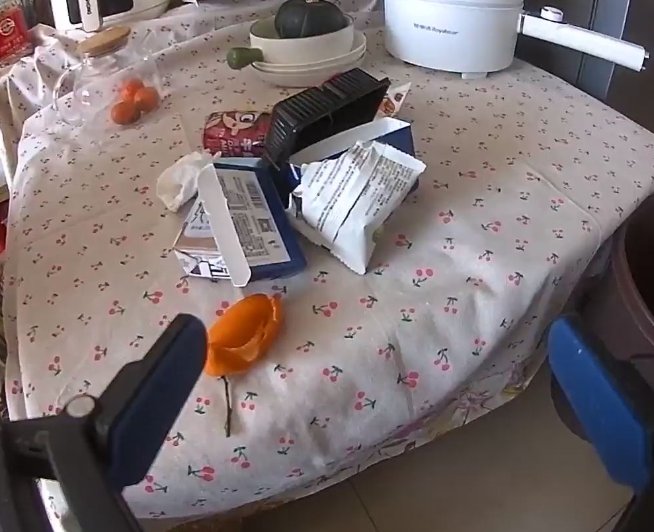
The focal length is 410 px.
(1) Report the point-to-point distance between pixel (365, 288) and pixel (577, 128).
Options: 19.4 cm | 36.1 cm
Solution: 36.1 cm
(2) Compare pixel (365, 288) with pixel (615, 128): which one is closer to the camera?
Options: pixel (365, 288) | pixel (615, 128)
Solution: pixel (365, 288)
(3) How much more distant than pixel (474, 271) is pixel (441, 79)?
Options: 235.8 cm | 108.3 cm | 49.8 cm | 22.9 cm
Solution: 22.9 cm
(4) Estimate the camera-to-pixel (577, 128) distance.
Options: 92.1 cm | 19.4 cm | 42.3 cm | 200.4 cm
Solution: 42.3 cm
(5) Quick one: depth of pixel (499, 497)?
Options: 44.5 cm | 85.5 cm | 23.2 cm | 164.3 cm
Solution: 44.5 cm
